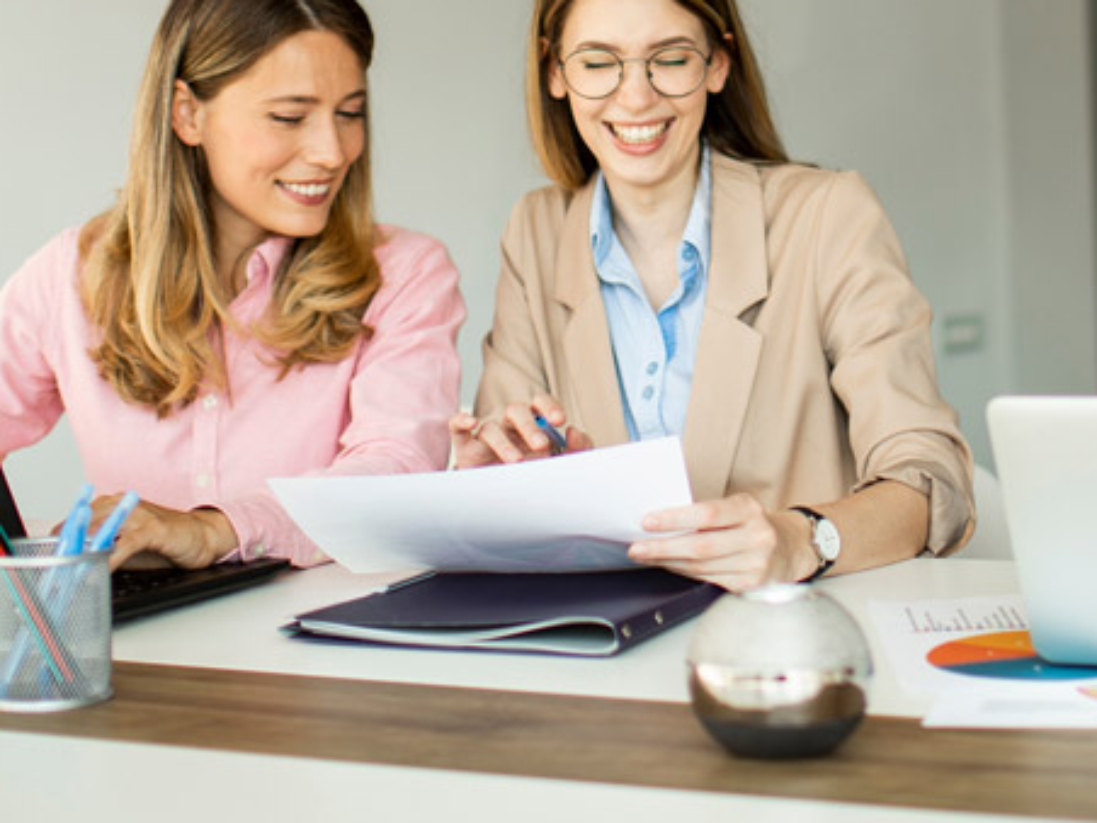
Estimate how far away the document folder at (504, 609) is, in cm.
145.1
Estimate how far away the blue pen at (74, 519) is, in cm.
128.2
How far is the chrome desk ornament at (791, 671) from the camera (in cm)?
104.5
